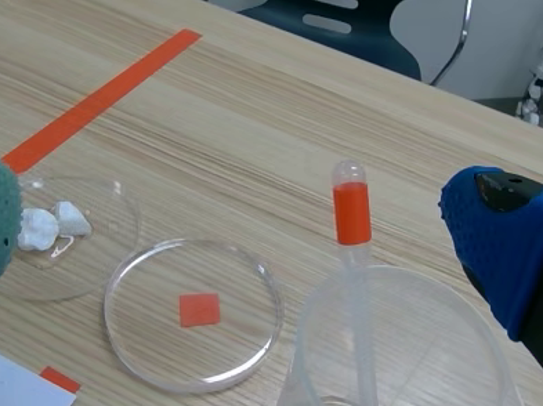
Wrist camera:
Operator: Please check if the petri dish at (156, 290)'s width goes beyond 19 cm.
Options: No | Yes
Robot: No
